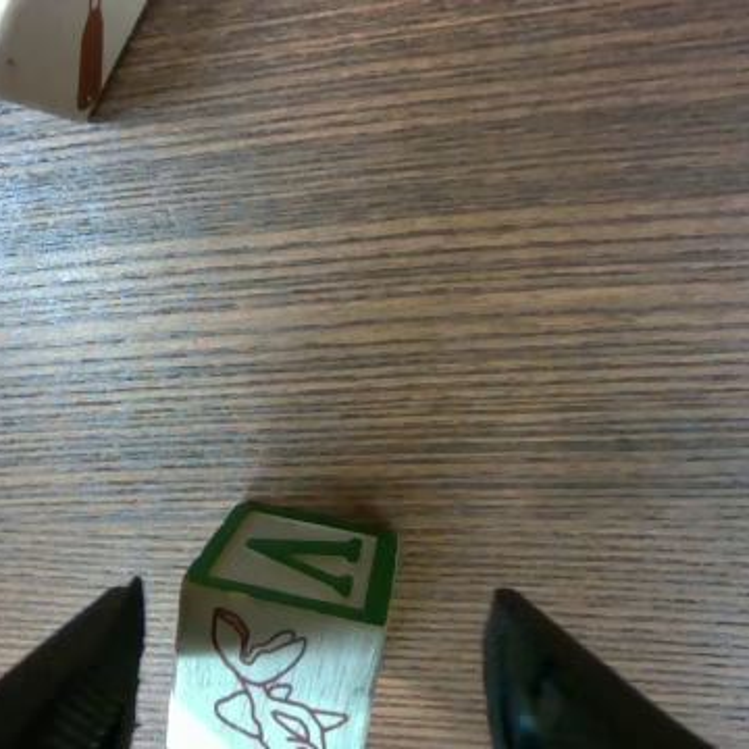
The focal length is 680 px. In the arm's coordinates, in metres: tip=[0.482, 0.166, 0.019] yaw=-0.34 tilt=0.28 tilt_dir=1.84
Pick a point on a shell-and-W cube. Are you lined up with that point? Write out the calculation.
Shell-and-W cube: pixel (290, 579)
Where the gripper would land: (312, 620)
Error right in the picture ~ -0.004 m
Error up in the picture ~ 0.004 m
Picture right, in the arm's axes = (cos(yaw), sin(yaw)) = (cos(-0.34), sin(-0.34)) = (0.943, -0.333)
Picture up, in the arm's axes = (-sin(yaw), cos(yaw)) = (0.333, 0.943)
Move = error right * picture right + error up * picture up = -0.004 * (0.943, -0.333) + 0.004 * (0.333, 0.943) = (-0.002, 0.005) m
Target = tip + move = (0.482, 0.166) + (-0.002, 0.005) = (0.480, 0.171) m
Distance to move = sqrt((-0.002)**2 + 0.005**2) = 0.005 m
Lined up (within 0.02 m)? 0.005 < 0.02, so yes
